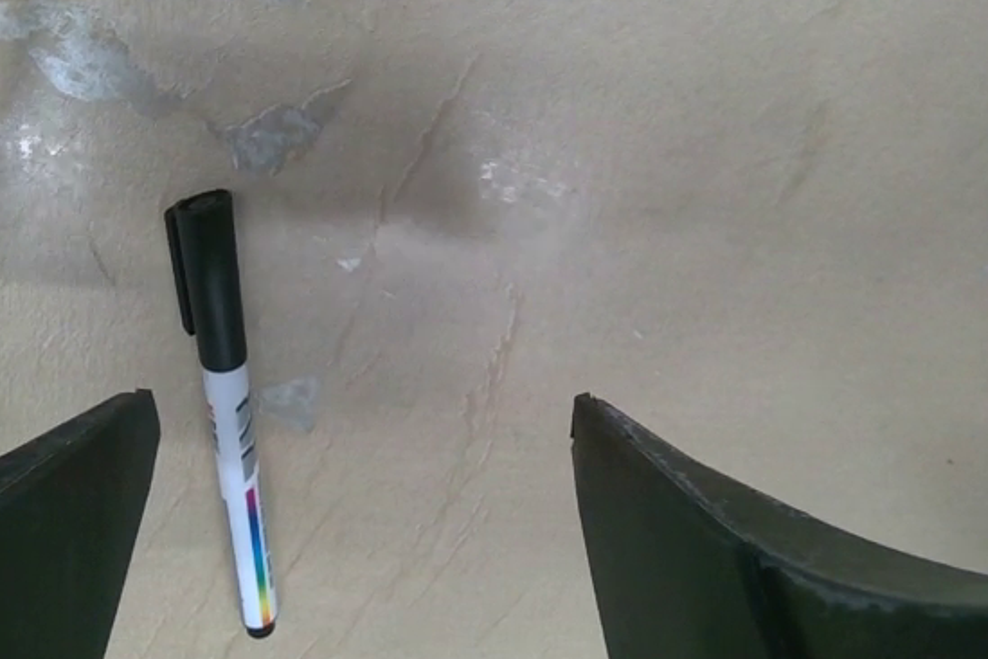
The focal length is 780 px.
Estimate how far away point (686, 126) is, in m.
0.172
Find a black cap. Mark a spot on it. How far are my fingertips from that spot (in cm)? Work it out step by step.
Where the fingertips would meet: pixel (358, 413), depth ≈ 14.8 cm
Black cap: pixel (200, 216), depth ≈ 15.7 cm
Ahead = object depth - fingertip depth = 15.7 - 14.8 = 0.9 cm
Right of the fingertips ≈ -3.3 cm
Down from the fingertips ≈ -3.8 cm
Straight-line distance = √(ahead² + right² + down²) = √(0.9² + (-3.3)² + (-3.8)²) = 5.1 cm
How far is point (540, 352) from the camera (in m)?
0.199
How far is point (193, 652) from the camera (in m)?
0.240
